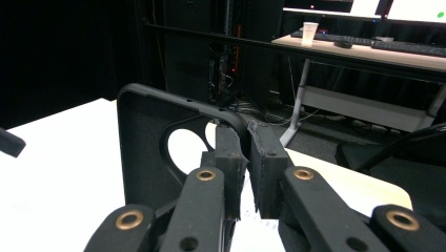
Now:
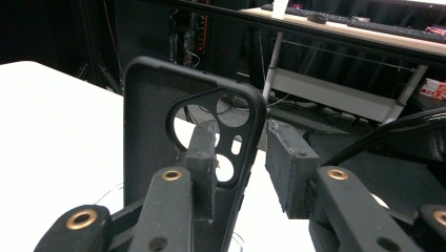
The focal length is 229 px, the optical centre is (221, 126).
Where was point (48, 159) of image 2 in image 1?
[181, 160]
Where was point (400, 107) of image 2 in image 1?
[430, 118]
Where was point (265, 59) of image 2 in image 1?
[294, 78]
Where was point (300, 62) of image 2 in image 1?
[327, 78]
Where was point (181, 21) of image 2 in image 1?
[216, 48]
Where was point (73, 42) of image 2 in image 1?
[129, 72]
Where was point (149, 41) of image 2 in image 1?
[192, 68]
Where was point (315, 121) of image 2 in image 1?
[345, 133]
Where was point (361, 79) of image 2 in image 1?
[389, 92]
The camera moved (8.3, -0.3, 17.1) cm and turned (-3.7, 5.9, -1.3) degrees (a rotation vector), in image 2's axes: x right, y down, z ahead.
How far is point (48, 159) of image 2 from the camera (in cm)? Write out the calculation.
Match in image 1: (181, 160)
Lens distortion: small
With the camera's turn undone = (181, 160) rotated by (3.7, -5.9, 1.3) degrees = (156, 144)
Disparity in x = 156 − 48 = 108 px
Pixels from centre = 156 − 221 = -65 px
Depth = (focal length × move right − pixels from centre × move ahead) ÷ disparity = (229 × 8.3 − (-65) × 17.1) ÷ 108 = (1900.7 − (-1111.5)) ÷ 108 = 3012.2 ÷ 108 = 27.9 cm
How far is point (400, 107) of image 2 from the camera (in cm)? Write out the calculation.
Match in image 1: (430, 118)
Lens distortion: small
With the camera's turn undone = (430, 118) rotated by (3.7, -5.9, 1.3) degrees = (391, 109)
Disparity in x = 391 − 400 = -9 px, too small to triangulate
Depth by eye ≈ 122.7 cm
